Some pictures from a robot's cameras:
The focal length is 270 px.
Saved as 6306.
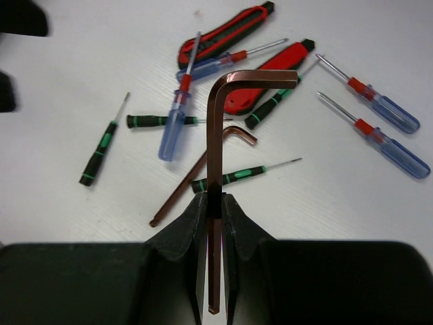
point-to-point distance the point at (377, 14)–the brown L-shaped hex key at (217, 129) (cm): 38
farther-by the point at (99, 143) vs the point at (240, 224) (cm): 27
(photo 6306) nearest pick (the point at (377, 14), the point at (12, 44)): point at (377, 14)
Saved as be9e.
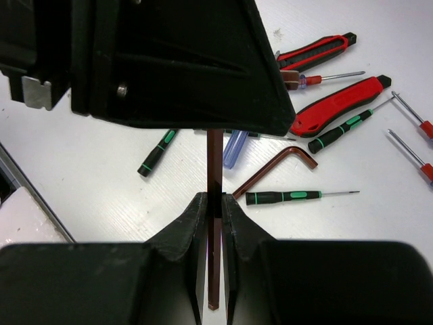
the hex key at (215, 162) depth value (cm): 13
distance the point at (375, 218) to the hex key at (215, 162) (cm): 29
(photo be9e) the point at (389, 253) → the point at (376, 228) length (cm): 36
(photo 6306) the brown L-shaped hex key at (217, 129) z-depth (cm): 13
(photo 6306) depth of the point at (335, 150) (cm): 34
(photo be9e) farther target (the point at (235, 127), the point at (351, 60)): point at (351, 60)
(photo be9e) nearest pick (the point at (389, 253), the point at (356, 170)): point at (389, 253)
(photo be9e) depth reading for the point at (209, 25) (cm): 9
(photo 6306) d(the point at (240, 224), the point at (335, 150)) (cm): 29
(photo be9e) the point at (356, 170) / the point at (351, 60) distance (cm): 16
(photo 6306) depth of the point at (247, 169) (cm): 34
